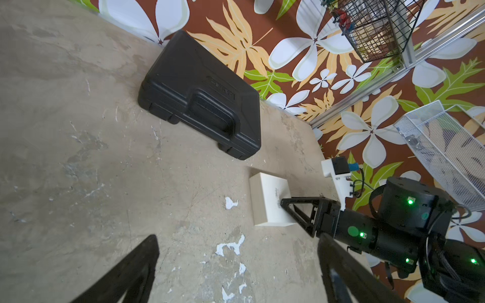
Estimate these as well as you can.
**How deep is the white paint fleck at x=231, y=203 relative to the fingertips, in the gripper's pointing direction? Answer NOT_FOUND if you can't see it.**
The approach-axis offset between the TCP and the white paint fleck at x=231, y=203 is 17.5 centimetres.

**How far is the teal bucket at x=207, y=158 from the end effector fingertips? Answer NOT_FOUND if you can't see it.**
NOT_FOUND

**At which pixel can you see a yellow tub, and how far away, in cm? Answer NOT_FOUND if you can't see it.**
NOT_FOUND

